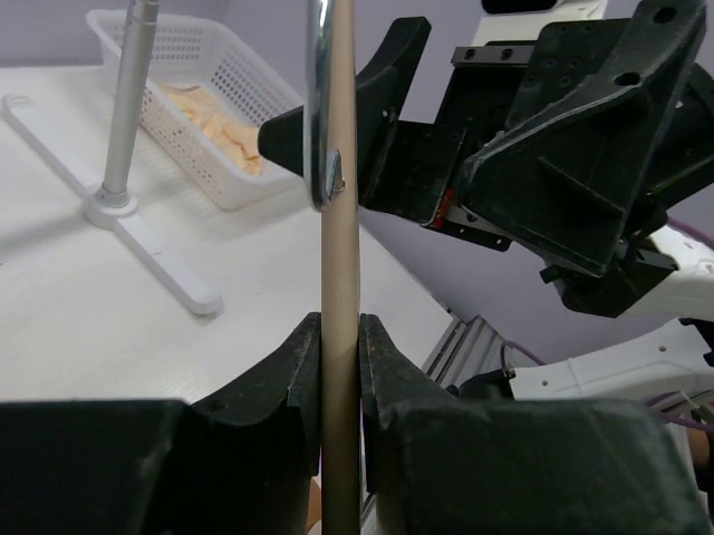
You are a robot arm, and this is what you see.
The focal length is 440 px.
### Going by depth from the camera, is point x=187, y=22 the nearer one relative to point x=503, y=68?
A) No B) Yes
A

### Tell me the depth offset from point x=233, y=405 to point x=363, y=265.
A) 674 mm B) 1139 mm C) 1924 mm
A

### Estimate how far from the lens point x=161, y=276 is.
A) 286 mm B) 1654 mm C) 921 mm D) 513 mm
D

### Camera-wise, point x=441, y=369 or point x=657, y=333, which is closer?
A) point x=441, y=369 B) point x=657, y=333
B

